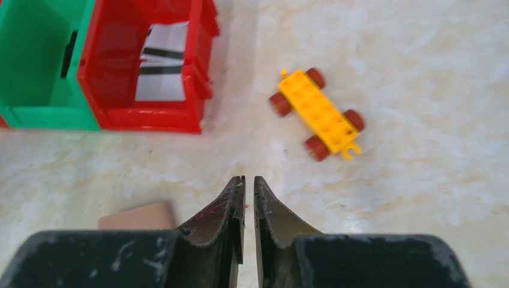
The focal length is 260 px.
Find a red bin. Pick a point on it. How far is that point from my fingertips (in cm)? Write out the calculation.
Where the fingertips would meet: at (247, 181), depth ≈ 14.9 cm
Red bin: at (124, 18), depth ≈ 31.2 cm
Ahead = object depth - fingertip depth = 31.2 - 14.9 = 16.3 cm
Right of the fingertips ≈ -15.4 cm
Down from the fingertips ≈ -17.5 cm
Distance = √(ahead² + right² + down²) = √(16.3² + (-15.4)² + (-17.5)²) = 28.4 cm
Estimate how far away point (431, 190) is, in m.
0.26
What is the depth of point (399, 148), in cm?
27.5
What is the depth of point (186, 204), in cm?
29.2
